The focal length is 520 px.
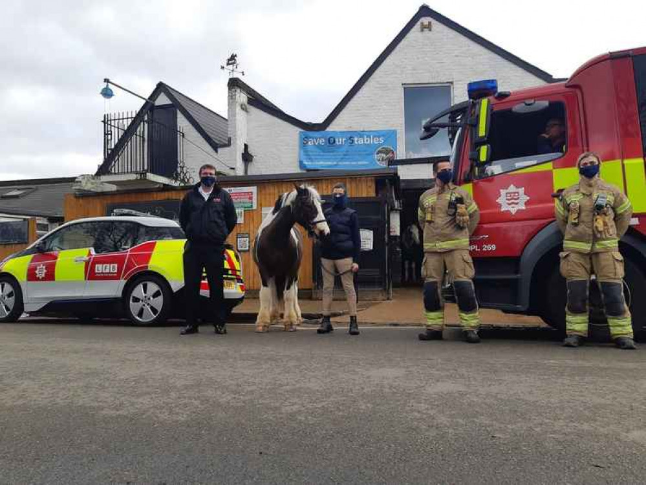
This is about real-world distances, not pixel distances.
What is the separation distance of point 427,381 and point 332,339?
2.34 m

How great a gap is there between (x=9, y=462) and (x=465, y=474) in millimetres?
2114

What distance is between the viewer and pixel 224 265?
7492mm

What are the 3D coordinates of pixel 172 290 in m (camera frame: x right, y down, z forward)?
(-2.15, 0.69, 7.43)

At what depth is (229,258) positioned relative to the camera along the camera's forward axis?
786cm

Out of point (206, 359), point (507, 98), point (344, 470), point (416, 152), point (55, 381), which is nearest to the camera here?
point (344, 470)

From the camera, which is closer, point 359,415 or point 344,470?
point 344,470

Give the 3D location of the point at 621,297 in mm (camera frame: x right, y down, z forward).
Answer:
(2902, 532, 5074)

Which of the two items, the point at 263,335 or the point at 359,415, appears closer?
the point at 359,415

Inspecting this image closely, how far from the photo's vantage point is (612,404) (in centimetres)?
313

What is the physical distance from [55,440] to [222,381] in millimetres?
1263

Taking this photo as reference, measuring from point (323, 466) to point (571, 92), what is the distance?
4.89 m

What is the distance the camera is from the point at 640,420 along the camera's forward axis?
2.86 m

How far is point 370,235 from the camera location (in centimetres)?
1066

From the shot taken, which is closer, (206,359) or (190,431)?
(190,431)

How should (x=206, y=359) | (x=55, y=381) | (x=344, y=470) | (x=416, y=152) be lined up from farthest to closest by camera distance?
1. (x=416, y=152)
2. (x=206, y=359)
3. (x=55, y=381)
4. (x=344, y=470)

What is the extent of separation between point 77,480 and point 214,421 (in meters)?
0.81

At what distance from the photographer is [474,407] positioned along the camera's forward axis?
309cm

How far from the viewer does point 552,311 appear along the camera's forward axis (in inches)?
221

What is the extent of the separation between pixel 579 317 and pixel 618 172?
5.05ft

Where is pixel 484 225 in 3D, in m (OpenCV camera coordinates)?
(1.79, -0.19, 5.76)

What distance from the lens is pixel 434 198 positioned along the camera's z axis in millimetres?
5902

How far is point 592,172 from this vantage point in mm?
5105
